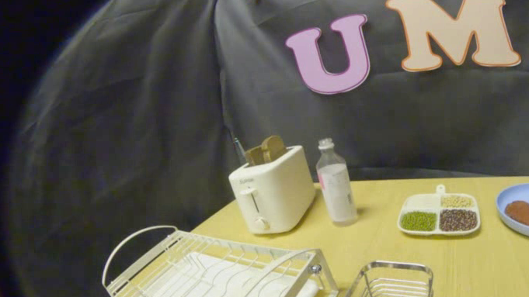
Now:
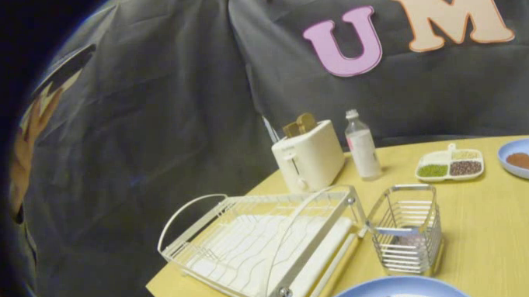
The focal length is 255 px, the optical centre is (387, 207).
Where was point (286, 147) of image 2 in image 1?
[245, 179]
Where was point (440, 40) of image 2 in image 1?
[437, 60]
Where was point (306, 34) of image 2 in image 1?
[289, 42]
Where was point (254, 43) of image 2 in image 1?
[233, 48]
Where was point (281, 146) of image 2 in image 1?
[240, 176]
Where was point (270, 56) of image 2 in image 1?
[247, 64]
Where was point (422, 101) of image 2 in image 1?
[407, 129]
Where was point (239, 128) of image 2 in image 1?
[203, 143]
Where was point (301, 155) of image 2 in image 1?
[262, 190]
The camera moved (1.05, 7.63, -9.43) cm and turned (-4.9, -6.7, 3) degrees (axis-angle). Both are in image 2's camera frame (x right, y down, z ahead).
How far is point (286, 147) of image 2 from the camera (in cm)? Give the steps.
In image 1: (245, 179)
Lens distortion: too large to triangulate
Depth ≈ 56.6 cm
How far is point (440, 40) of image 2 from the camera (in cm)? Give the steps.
In image 1: (437, 60)
Lens distortion: too large to triangulate
Depth ≈ 61.7 cm
